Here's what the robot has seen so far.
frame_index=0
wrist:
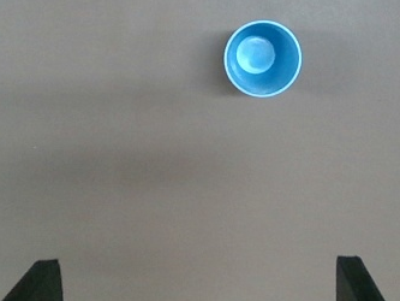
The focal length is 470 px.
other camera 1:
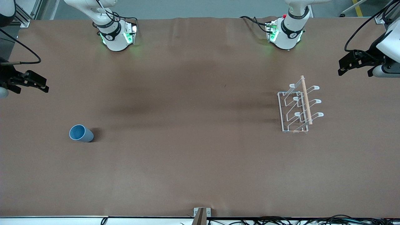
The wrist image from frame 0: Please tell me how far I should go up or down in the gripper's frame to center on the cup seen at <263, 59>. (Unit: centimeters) up 6
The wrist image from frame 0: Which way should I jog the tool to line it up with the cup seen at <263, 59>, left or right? right
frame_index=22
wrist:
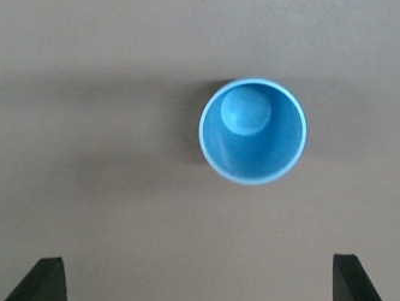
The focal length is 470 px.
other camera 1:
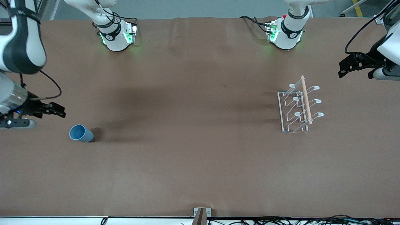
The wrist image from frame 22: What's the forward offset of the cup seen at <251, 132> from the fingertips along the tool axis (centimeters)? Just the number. 28
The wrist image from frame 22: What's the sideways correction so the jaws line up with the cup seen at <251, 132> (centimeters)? right 3
